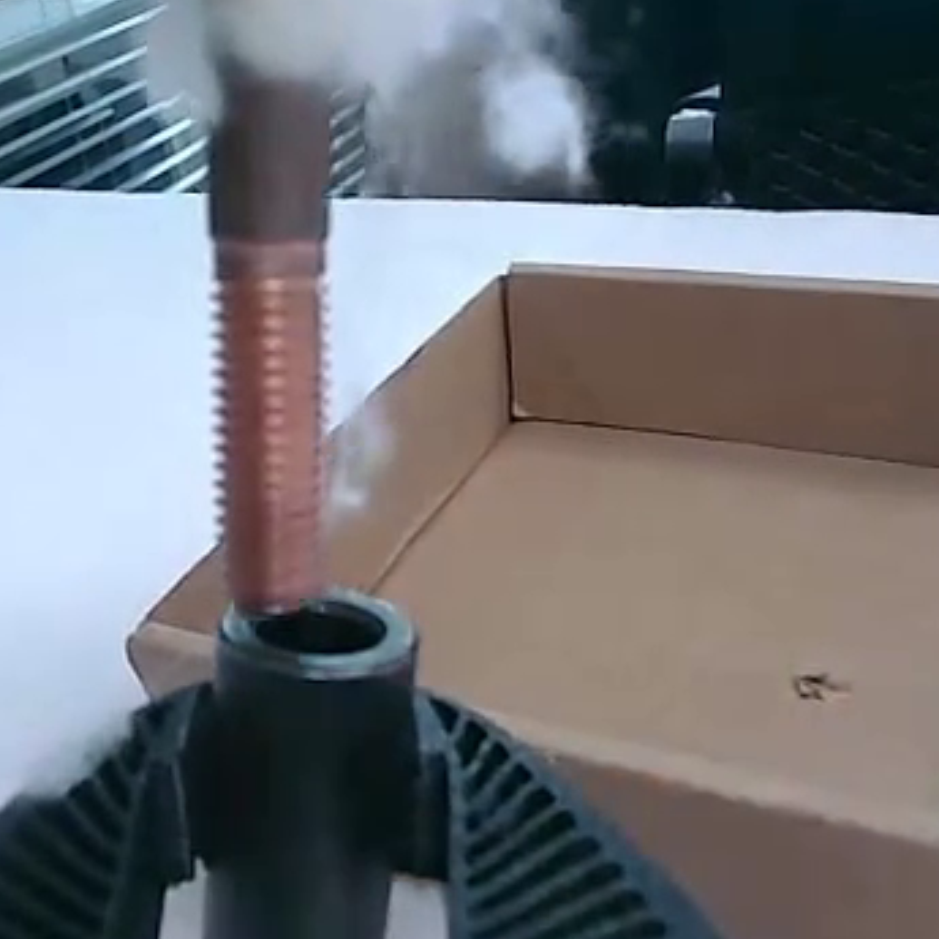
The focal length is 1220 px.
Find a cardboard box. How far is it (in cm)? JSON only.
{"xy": [820, 562], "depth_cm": 25.0}
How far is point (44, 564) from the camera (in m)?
0.309
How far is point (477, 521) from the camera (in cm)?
28.2
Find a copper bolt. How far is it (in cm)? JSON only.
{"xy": [276, 134], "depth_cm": 9.1}
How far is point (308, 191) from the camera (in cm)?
9.4
